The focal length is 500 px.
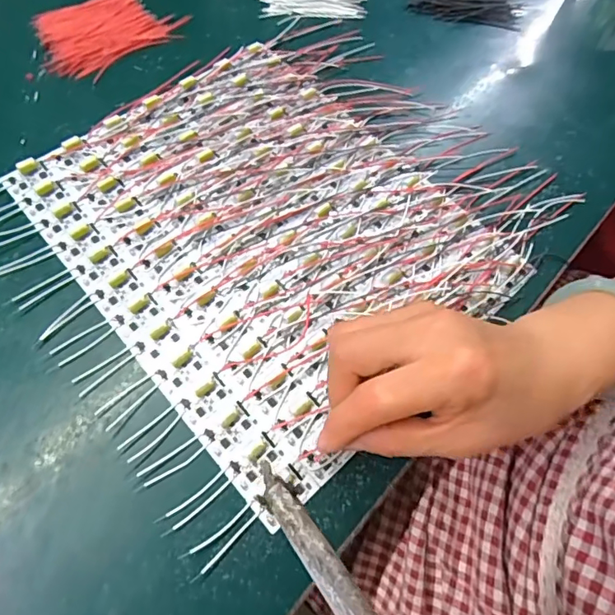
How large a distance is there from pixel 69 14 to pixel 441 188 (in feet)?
1.129

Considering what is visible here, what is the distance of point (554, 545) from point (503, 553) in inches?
1.16

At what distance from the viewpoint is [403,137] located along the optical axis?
0.388 metres

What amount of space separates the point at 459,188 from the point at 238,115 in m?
0.176

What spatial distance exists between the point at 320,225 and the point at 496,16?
30.2cm

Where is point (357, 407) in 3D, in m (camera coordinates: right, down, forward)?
(0.023, 0.045, 0.236)

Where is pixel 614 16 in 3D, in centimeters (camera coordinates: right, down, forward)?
(34.1, -32.6, 55.9)

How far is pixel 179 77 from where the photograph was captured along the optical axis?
0.386 metres

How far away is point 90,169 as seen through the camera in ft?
1.107

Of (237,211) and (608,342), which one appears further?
(237,211)

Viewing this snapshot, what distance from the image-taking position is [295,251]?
1.084ft

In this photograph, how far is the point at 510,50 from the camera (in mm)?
454

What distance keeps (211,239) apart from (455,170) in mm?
193

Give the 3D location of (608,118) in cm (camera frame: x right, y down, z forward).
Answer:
(26.7, -16.9, 45.4)

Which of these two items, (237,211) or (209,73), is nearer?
(237,211)

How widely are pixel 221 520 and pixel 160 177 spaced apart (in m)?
0.225

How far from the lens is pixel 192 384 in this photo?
28.9cm

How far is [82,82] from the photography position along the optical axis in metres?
0.370

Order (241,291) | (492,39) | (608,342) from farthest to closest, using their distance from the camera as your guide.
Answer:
(492,39) > (241,291) > (608,342)

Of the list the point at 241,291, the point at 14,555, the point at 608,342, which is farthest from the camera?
the point at 241,291

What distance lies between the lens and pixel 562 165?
0.397 m

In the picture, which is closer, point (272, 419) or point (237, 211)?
point (272, 419)

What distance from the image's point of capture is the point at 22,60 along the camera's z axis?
14.83 inches
